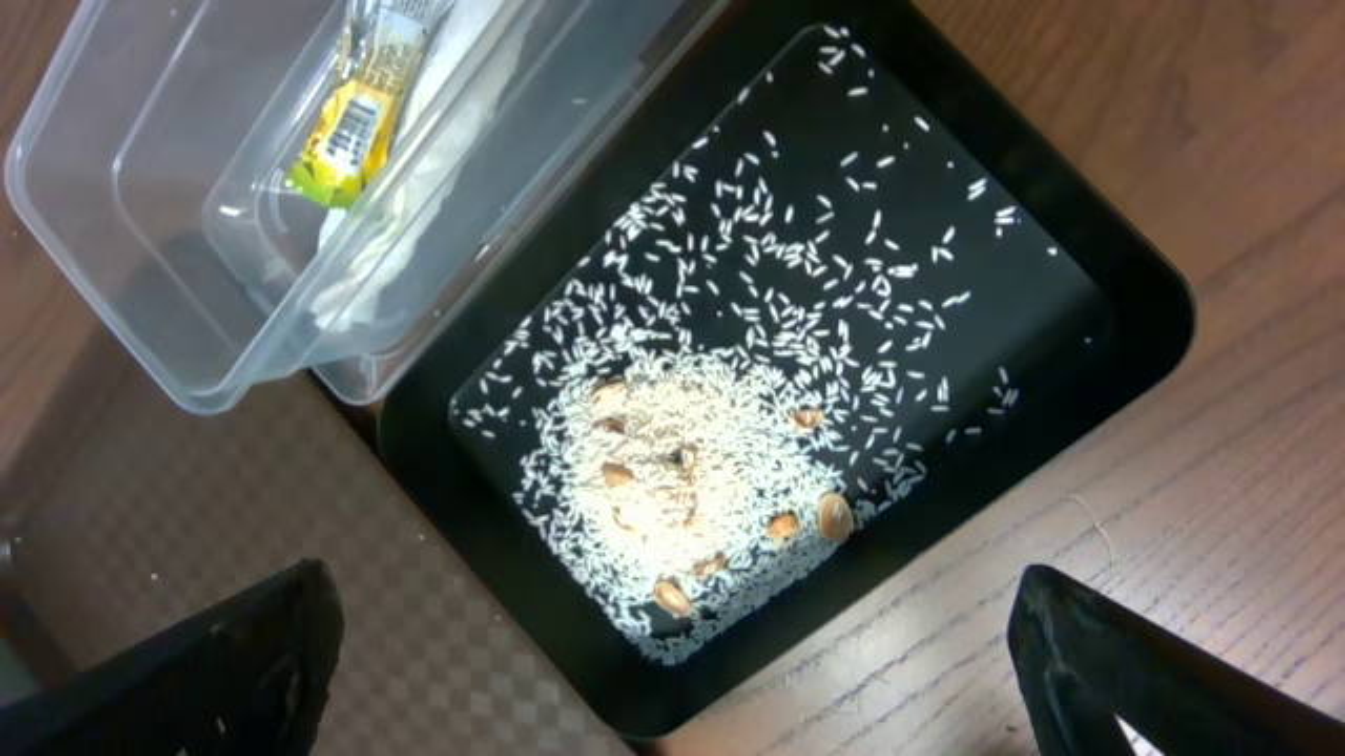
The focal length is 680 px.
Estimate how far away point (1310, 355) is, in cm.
23.2
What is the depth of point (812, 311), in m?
0.276
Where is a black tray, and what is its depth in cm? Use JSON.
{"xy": [1085, 376], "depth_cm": 25.0}
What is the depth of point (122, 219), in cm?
27.6
